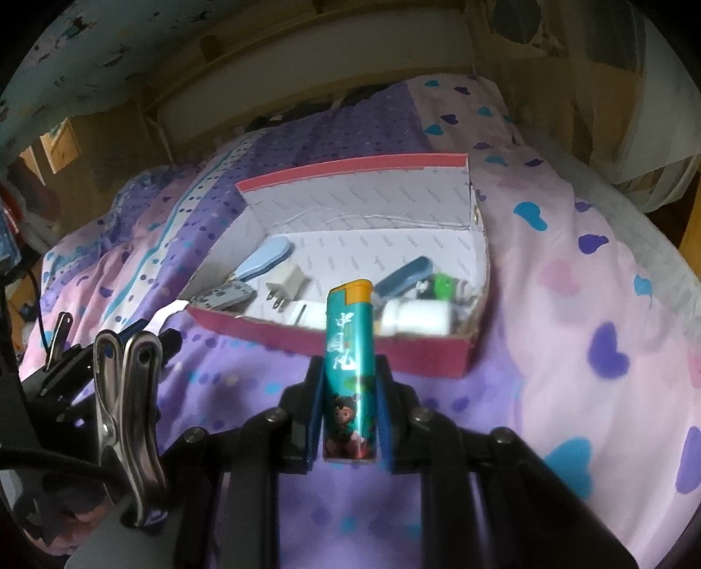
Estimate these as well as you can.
Between the spot at pixel <193, 405> and the spot at pixel <203, 229>, the one that lies farther from the camera is the spot at pixel <203, 229>.
Comparing the spot at pixel <151, 405> with the spot at pixel <302, 66>, the object at greater depth is the spot at pixel <302, 66>.
Measured point to point, the spot at pixel <203, 229> and the spot at pixel <193, 405> are 28.1 centimeters apart.
The depth of the spot at pixel <247, 200> is 32.6 centimeters.
The scene depth at the spot at pixel <150, 384> is 7.0 centimeters.
The spot at pixel <486, 272> lies at roughly 16.4 centimeters from the camera.
distance from the spot at pixel <150, 384> to the spot at pixel <151, 405> is roughly 0.8 centimeters
